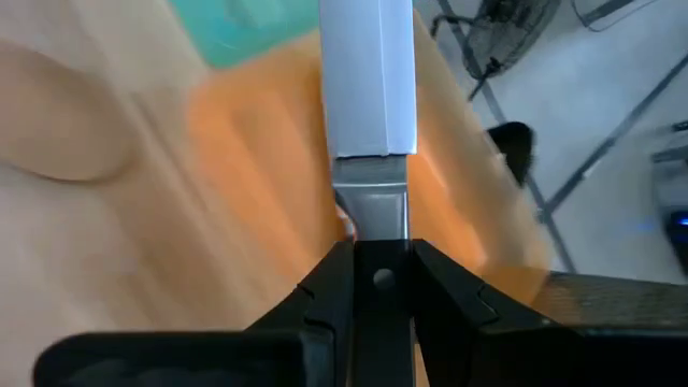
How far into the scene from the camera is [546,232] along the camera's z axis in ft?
6.016

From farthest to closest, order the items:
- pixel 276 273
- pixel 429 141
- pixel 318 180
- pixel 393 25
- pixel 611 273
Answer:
1. pixel 611 273
2. pixel 429 141
3. pixel 318 180
4. pixel 276 273
5. pixel 393 25

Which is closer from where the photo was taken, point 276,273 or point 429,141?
point 276,273

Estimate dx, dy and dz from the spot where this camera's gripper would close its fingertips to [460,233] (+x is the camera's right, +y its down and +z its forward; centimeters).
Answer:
(9.8, 2.0, 23.5)

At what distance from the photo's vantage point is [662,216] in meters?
2.585

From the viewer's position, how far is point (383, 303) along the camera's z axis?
95 millimetres

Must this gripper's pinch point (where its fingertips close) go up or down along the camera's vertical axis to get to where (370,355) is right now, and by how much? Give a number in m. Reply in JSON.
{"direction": "down", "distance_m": 0.026}

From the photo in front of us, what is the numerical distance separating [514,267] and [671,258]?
3176 mm

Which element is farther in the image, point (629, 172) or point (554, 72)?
point (629, 172)

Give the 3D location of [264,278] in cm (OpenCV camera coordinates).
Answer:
(-6.0, 5.9, 24.4)

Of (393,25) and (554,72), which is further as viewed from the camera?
(554,72)

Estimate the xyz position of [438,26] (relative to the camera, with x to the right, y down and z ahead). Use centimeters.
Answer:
(41.0, -79.7, 163.6)

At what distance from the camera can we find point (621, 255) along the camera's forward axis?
220.1 centimetres

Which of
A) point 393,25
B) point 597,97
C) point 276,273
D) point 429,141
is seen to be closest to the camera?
point 393,25

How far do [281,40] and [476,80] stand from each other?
1.284m

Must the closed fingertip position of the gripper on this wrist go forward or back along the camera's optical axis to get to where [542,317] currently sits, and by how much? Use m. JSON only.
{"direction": "back", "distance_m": 0.046}

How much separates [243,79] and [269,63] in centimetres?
2.6

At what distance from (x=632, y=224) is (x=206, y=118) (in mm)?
2916

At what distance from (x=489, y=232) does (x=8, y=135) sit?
1.186 ft

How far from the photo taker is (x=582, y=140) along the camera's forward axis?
7.071ft

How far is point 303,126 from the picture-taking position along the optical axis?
27.6 centimetres

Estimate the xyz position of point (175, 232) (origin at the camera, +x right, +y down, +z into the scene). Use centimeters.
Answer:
(-11.1, 2.4, 22.0)

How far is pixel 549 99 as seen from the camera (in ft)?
6.667

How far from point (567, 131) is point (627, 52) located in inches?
50.38

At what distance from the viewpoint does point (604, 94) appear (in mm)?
2406

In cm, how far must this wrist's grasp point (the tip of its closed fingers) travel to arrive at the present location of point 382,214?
1.7

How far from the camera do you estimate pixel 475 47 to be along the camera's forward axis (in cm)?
142.9
